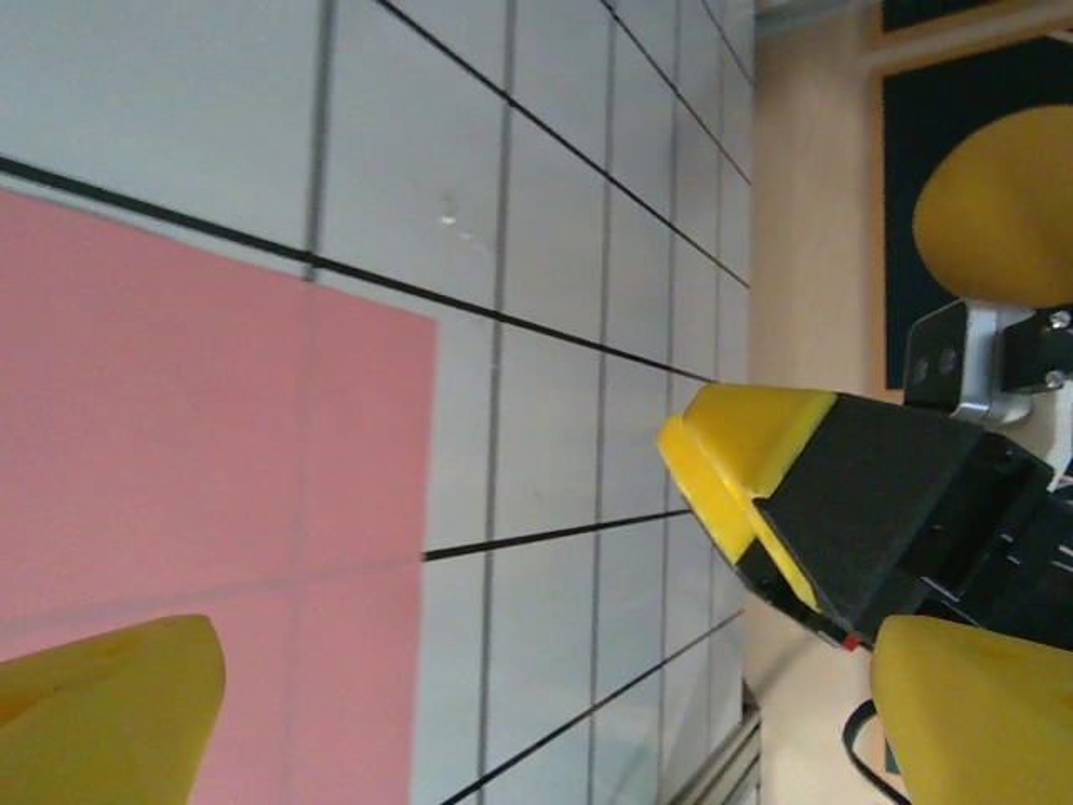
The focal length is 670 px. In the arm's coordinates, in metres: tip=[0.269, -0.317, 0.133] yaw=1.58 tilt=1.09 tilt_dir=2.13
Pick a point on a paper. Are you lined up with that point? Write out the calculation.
Paper: at (185, 420)
Going straight down, the gripper lands at: (104, 555)
Gap right in the picture ≈ 0.019 m
Gap up in the picture ≈ 0.032 m
Picture right, in the arm's axes = (cos(yaw), sin(yaw)) = (cos(1.58), sin(1.58)) = (-0.009, 1.000)
Picture up, in the arm's axes = (-sin(yaw), cos(yaw)) = (-1.000, -0.009)
Move = gap right × picture right + gap up × picture up = 0.019 × (-0.009, 1.000) + 0.032 × (-1.000, -0.009) = (-0.032, 0.019) m
New position = tip + move = (0.269, -0.317) + (-0.032, 0.019) = (0.237, -0.298) m
Length of the move = √((-0.032)² + 0.019²) = 0.037 m
Lined up (within 0.02 m)? 0.037 ≥ 0.02, so no
